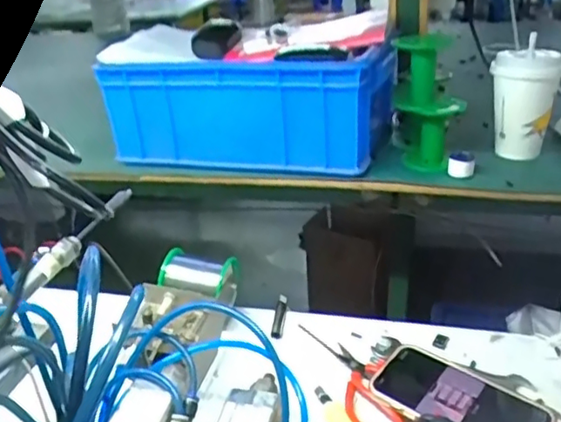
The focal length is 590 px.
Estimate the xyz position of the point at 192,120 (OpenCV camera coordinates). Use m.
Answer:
(-0.105, -0.108, 0.705)

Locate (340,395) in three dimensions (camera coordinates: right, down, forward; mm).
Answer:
(56, 174, 555)

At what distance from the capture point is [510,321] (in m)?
0.929

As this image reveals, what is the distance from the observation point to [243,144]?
70.8 centimetres

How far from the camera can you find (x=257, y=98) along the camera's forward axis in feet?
2.156

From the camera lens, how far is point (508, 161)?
0.704 meters

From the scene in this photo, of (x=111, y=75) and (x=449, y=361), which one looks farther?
(x=111, y=75)

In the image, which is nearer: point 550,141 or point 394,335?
point 394,335

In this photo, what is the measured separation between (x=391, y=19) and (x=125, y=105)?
394 millimetres

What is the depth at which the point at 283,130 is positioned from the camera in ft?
2.206

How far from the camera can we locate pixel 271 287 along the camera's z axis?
1.758 meters

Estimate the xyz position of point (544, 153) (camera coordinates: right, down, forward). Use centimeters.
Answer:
(31.0, -6.7, 69.3)

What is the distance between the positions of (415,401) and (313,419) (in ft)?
0.323

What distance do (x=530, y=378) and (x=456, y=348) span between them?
0.247 feet

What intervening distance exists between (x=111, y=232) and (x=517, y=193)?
101.0 cm

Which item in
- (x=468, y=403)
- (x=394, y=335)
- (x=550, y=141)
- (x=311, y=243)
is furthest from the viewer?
(x=311, y=243)

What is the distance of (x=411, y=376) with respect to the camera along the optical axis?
0.552 meters

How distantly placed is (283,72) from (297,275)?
50.07 inches

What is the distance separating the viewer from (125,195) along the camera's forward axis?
68.1cm

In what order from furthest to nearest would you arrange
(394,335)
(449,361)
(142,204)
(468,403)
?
(142,204)
(394,335)
(449,361)
(468,403)

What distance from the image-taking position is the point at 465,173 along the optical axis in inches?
25.94

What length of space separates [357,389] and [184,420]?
20.8cm

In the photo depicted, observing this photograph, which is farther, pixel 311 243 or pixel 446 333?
pixel 311 243
